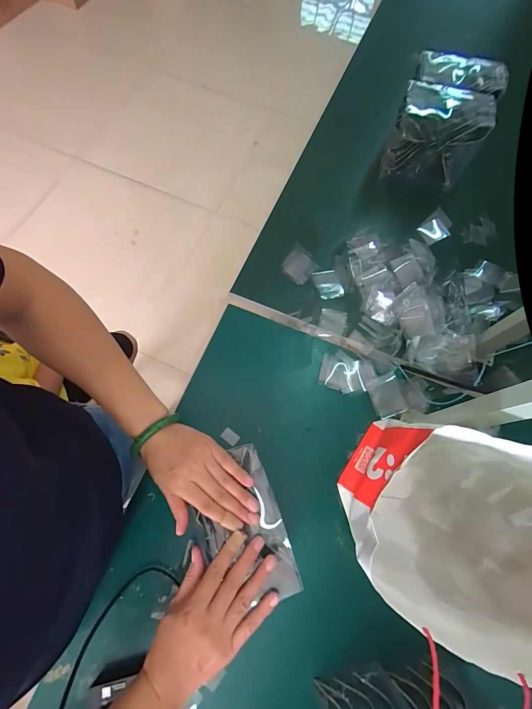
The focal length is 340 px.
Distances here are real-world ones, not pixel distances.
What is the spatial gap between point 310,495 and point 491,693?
332 mm

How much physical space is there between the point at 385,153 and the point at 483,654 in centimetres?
97.8

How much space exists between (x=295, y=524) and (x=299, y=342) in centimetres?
32.9

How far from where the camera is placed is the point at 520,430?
18.20 inches

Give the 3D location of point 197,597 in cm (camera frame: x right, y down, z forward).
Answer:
(-7.4, 26.2, 36.3)

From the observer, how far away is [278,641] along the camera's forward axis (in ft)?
1.693

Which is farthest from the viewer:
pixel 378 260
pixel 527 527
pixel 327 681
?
pixel 378 260

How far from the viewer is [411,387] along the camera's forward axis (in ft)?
2.152

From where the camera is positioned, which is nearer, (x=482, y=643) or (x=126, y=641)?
(x=482, y=643)

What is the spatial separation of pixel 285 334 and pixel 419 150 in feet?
1.837

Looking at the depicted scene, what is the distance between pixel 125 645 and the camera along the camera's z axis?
1.641 feet

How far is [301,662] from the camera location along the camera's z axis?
0.499 m

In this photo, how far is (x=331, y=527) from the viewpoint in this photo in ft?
1.868

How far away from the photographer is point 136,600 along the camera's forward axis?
51.5cm

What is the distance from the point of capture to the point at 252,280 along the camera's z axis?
0.781 meters

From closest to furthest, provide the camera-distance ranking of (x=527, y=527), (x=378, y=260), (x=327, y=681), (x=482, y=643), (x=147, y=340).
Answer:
1. (x=482, y=643)
2. (x=327, y=681)
3. (x=527, y=527)
4. (x=378, y=260)
5. (x=147, y=340)

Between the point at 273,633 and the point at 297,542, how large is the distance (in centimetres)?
13.0

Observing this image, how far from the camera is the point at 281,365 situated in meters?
0.637

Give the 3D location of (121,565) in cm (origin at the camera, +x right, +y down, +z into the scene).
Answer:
(-22.8, 33.3, 53.3)

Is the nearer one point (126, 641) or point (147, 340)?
point (126, 641)

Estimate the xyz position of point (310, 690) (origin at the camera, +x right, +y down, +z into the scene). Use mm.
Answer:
(64, 482, 485)

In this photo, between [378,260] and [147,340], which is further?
[147,340]

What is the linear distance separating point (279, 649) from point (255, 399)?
1.252ft
